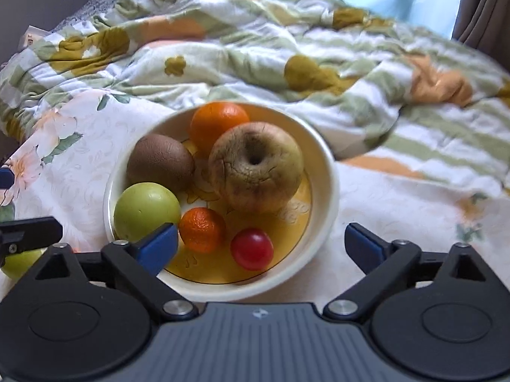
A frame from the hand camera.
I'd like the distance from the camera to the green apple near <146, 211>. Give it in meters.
about 0.184 m
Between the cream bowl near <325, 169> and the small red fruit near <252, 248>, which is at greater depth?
the cream bowl
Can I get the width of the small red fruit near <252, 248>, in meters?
about 0.032 m
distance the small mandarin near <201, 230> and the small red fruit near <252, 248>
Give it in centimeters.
about 3.8 cm
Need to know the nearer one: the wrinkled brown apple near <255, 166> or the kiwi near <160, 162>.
the wrinkled brown apple
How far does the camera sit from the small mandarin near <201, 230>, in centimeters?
about 19.3 cm
